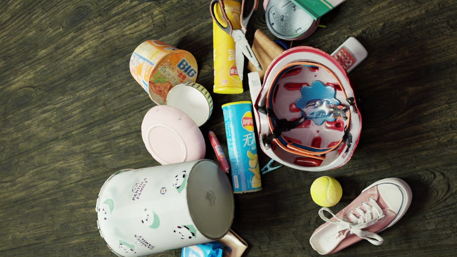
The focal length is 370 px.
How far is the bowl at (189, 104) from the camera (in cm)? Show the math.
Edges: (171, 88), (210, 115)
True size across the view: about 11.9 cm
Size in pixels = sqrt((210 - 171)^2 + (115 - 88)^2) = 47 px
Distance = focal length * true size / size in pixels = 370 * 11.9 / 47 = 93.7 cm
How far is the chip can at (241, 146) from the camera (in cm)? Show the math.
Edges: (236, 101), (249, 192)
True size across the view: about 21.7 cm
Size in pixels = sqrt((249 - 236)^2 + (192 - 101)^2) = 92 px
Distance = focal length * true size / size in pixels = 370 * 21.7 / 92 = 87.3 cm
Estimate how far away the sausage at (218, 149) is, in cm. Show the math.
Edges: (210, 130), (228, 173)
True size across the view: about 11.2 cm
Size in pixels = sqrt((228 - 210)^2 + (173 - 130)^2) = 47 px
Distance = focal length * true size / size in pixels = 370 * 11.2 / 47 = 88.2 cm
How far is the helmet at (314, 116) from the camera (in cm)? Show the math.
Edges: (307, 46), (307, 171)
True size across the view: about 25.2 cm
Size in pixels = 171 - 46 = 125 px
Distance = focal length * true size / size in pixels = 370 * 25.2 / 125 = 74.6 cm
